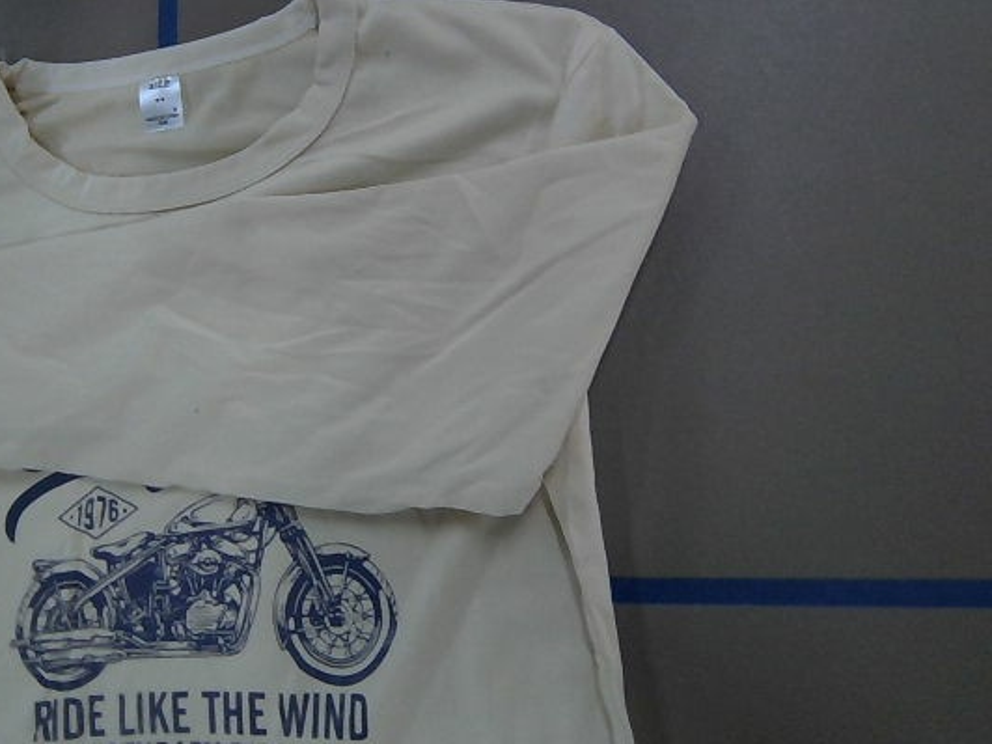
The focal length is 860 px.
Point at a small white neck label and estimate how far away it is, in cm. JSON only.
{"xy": [161, 101], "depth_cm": 40.6}
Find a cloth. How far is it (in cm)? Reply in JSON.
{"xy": [157, 390], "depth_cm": 38.1}
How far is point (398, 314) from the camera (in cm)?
36.3
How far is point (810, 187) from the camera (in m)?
0.338
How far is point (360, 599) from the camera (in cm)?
34.9
